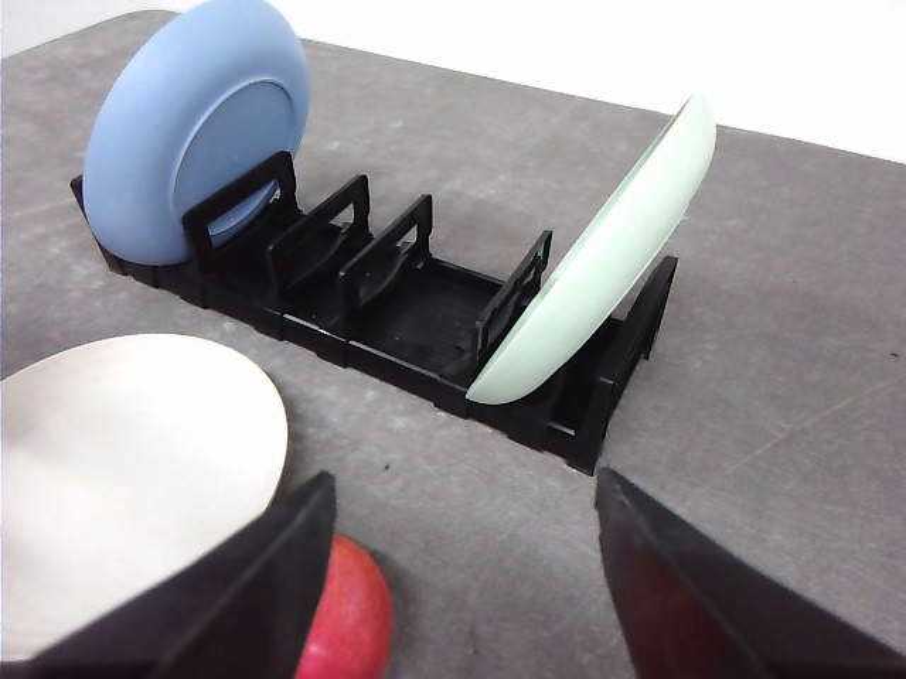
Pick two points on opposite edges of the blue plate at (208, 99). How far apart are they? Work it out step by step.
Actual span ≈ 17.7 cm
Edges: (91, 226), (290, 27)
Apparent span = sqrt((290 - 91)^2 + (226 - 27)^2) = 281 px
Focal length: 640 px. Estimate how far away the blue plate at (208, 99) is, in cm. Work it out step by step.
Depth = focal length * actual span / apparent span = 640 * 17.7 / 281 = 40.3 cm
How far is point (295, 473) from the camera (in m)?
0.368
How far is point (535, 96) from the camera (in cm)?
72.0
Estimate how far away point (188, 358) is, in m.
0.406
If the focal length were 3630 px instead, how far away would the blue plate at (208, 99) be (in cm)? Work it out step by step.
Depth = focal length * actual span / apparent span = 3630 * 17.7 / 281 = 228.7 cm
